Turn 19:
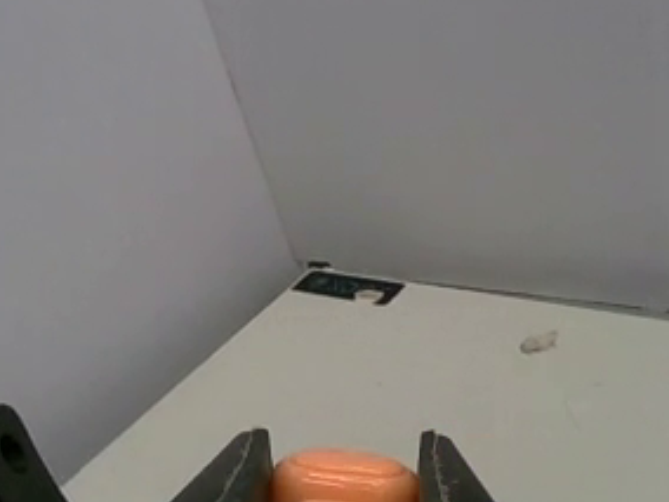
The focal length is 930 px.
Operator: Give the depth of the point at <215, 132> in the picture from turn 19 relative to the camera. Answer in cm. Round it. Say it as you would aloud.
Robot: eighty-three centimetres
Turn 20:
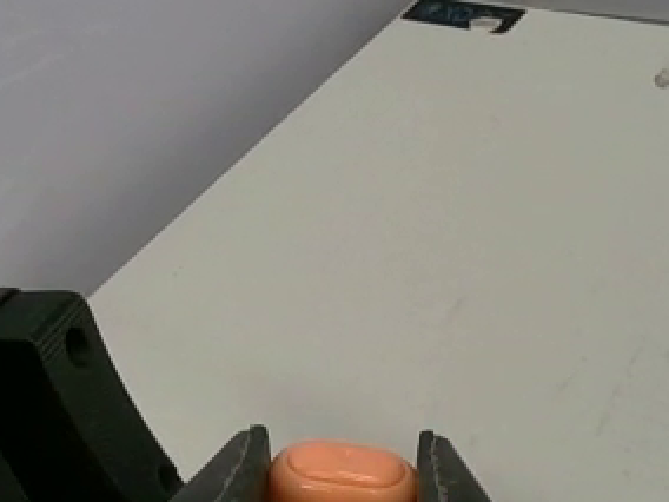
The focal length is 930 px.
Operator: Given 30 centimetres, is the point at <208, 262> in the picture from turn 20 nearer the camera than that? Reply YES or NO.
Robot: NO
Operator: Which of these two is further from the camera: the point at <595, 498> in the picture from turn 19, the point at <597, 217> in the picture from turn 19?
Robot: the point at <597, 217> in the picture from turn 19
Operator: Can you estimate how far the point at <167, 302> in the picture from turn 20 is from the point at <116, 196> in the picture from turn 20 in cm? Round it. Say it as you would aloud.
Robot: thirteen centimetres
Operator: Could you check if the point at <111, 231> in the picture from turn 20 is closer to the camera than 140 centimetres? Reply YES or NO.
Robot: YES
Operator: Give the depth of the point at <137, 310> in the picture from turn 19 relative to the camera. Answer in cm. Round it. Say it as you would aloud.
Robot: seventy-eight centimetres
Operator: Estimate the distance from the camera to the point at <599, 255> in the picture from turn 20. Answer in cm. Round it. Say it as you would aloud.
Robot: fifty-one centimetres
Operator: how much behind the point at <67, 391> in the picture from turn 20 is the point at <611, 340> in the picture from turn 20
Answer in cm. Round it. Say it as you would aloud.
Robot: thirty-one centimetres
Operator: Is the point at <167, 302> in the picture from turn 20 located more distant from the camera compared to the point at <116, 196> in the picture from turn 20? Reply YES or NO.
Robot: NO
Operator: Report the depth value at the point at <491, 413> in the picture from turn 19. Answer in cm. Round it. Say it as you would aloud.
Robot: sixty-two centimetres
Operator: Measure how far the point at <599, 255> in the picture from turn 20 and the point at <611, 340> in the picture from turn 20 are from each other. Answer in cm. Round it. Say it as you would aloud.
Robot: six centimetres
